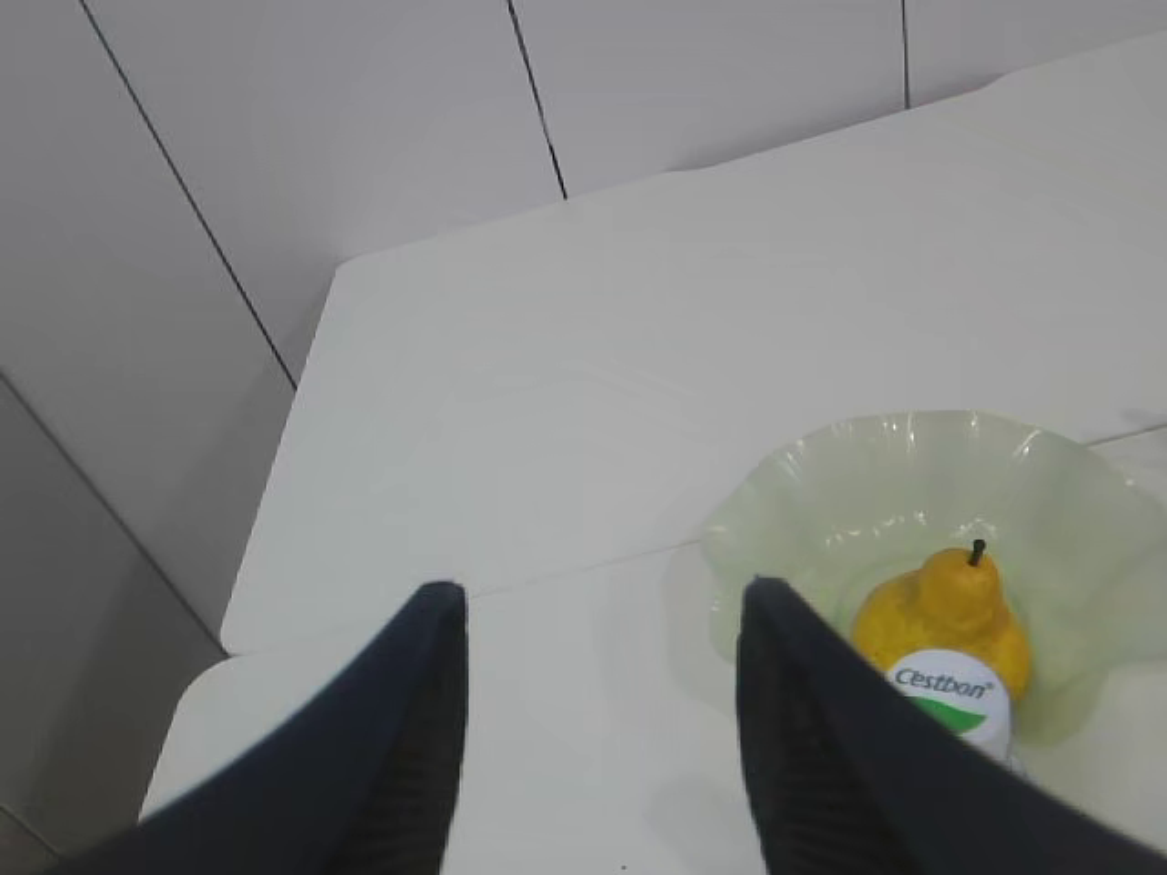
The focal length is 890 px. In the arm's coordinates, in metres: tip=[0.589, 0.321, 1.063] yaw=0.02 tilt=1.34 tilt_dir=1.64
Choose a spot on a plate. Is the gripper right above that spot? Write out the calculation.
Plate: pixel (803, 494)
Going straight down, the gripper lands: below the image
Gap right in the image ≈ 0.070 m
Gap up in the image ≈ 0.311 m
Image right, in the arm's axes = (cos(yaw), sin(yaw)) = (cos(0.02), sin(0.02)) = (1.000, 0.020)
Image up, in the arm's axes = (-sin(yaw), cos(yaw)) = (-0.020, 1.000)
Move = gap right × image right + gap up × image up = 0.070 × (1.000, 0.020) + 0.311 × (-0.020, 1.000) = (0.064, 0.312) m
New position = tip + move = (0.589, 0.321) + (0.064, 0.312) = (0.653, 0.633) m
Length of the move = √(0.064² + 0.312²) = 0.318 m
Lined up (within 0.02 m)? 0.318 ≥ 0.02, so no
